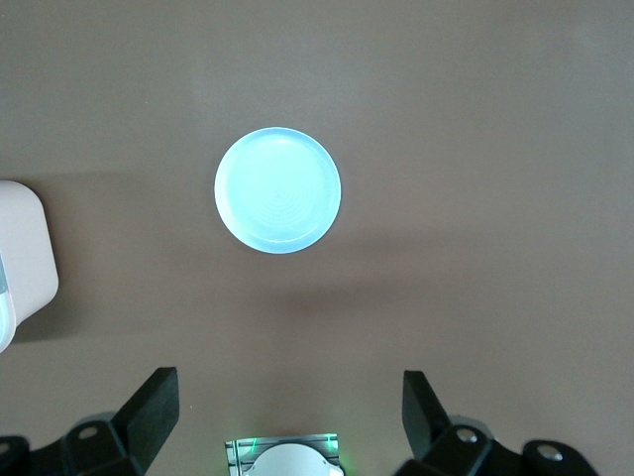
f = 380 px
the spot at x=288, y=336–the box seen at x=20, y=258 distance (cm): 38.9
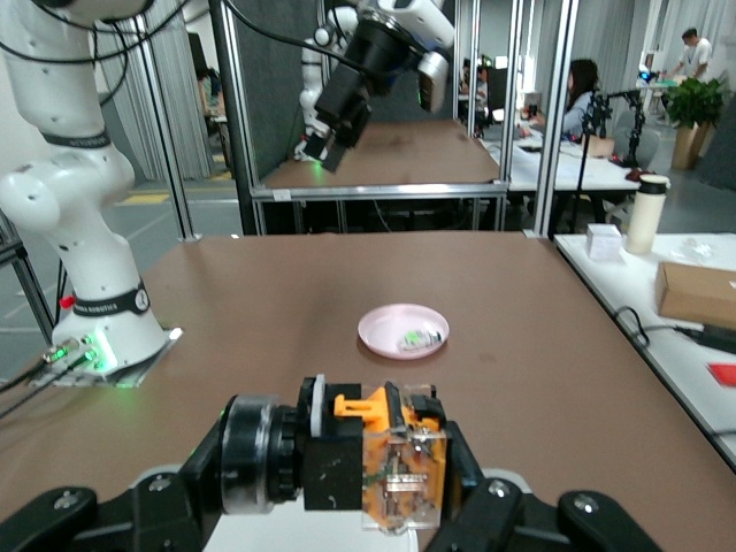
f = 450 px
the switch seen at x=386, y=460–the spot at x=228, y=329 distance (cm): 89.5
